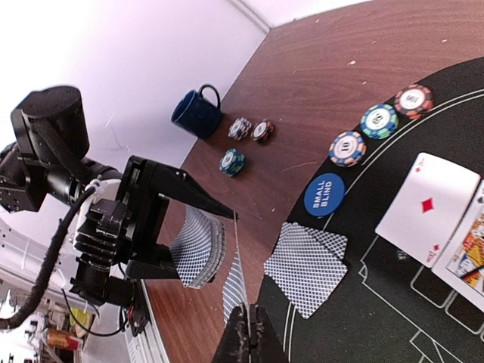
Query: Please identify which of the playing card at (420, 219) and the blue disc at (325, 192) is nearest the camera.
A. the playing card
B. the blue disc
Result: A
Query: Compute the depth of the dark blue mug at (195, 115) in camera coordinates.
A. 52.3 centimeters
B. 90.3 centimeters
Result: A
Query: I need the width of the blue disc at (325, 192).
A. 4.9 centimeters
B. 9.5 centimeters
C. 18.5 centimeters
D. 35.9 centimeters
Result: A
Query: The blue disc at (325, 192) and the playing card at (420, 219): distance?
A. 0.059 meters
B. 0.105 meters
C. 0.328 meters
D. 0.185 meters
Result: B
